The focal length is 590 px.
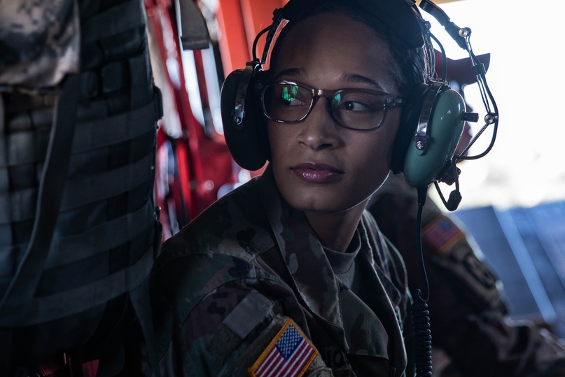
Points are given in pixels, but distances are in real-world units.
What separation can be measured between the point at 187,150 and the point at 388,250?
3.62ft

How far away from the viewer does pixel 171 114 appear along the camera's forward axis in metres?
2.32

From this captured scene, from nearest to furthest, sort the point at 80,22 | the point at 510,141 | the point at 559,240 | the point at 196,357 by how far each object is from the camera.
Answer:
the point at 80,22 → the point at 196,357 → the point at 559,240 → the point at 510,141

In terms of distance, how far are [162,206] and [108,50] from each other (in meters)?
1.47

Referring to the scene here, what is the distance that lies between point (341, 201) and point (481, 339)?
0.90m

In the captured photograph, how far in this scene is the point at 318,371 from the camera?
0.87 meters

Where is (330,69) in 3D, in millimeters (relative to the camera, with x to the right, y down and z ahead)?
(82, -206, 1013)

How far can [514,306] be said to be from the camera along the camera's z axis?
3090 mm

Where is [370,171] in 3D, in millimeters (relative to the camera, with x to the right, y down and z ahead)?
(158, -32, 1057)

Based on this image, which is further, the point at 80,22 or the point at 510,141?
the point at 510,141

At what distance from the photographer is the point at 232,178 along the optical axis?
242 centimetres

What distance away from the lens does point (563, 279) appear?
371 cm

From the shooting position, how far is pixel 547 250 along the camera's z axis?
414cm

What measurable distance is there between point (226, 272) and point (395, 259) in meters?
0.59

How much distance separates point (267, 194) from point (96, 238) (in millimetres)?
384

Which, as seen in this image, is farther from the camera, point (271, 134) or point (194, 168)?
point (194, 168)

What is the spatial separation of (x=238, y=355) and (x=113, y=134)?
350 mm

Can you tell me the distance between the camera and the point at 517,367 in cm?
164

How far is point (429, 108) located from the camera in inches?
39.9

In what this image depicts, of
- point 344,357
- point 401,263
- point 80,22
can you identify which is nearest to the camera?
point 80,22

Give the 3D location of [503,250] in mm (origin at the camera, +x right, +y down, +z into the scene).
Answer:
(1478, 416, 3963)

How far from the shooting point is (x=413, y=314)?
1155mm

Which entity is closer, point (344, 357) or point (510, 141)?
point (344, 357)
